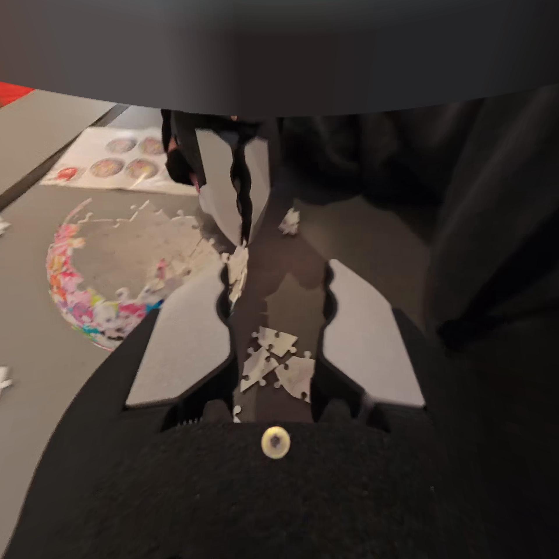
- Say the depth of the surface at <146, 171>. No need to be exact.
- ~35 cm.
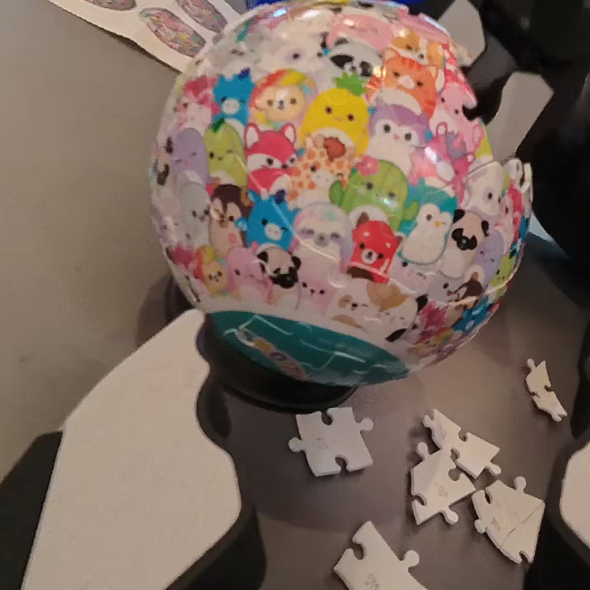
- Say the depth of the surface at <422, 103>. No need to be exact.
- ~13 cm.
